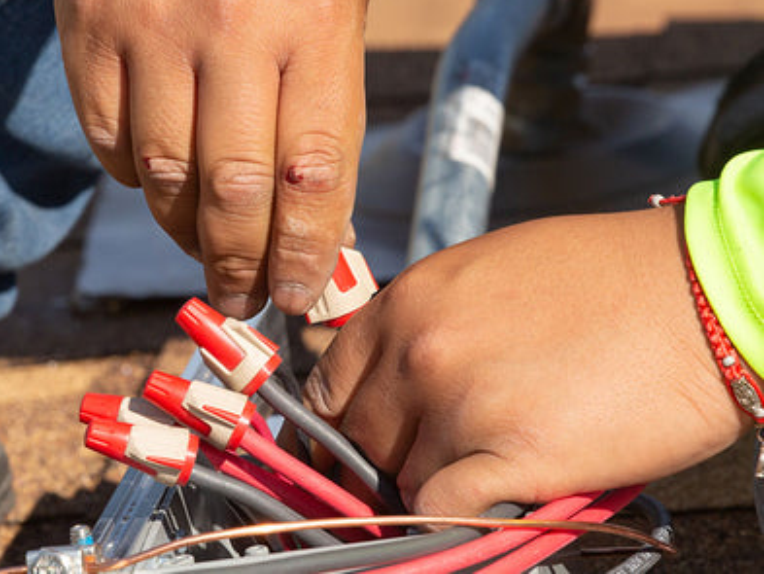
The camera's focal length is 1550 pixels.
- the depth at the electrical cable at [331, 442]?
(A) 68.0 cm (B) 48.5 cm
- B
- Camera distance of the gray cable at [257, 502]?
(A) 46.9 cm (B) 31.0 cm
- A
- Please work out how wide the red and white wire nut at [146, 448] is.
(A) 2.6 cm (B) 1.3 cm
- B
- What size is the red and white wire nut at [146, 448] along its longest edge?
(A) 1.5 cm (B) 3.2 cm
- B
